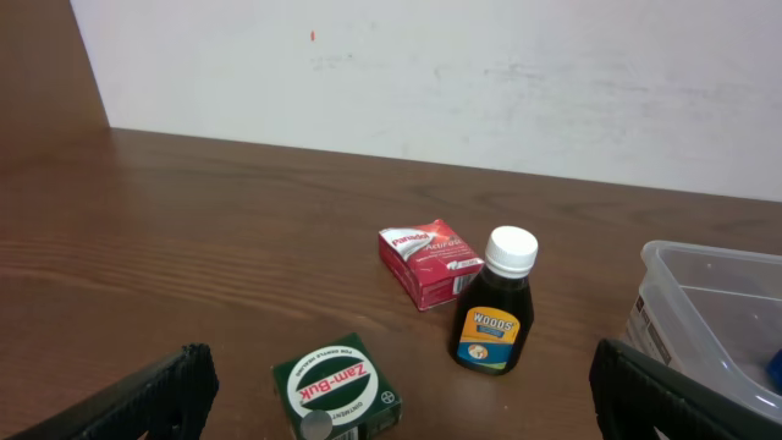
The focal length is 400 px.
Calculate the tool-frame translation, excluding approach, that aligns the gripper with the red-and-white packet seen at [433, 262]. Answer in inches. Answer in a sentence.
Move 1.3 inches to the right and 4.4 inches down.
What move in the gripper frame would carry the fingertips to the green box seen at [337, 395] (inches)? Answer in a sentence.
The fingertips will meet the green box seen at [337, 395] after a gripper-frame move of 1.3 inches to the left, 5.0 inches down and 3.9 inches forward.
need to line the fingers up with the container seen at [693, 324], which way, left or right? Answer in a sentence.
It's right for the container seen at [693, 324].
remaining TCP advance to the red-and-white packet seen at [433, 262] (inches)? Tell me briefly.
Looks like 8.7 inches.
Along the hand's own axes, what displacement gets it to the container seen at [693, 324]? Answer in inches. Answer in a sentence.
Using the gripper's own axes, the move from the fingertips to the container seen at [693, 324] is 6.3 inches to the right, 2.7 inches down and 3.7 inches forward.
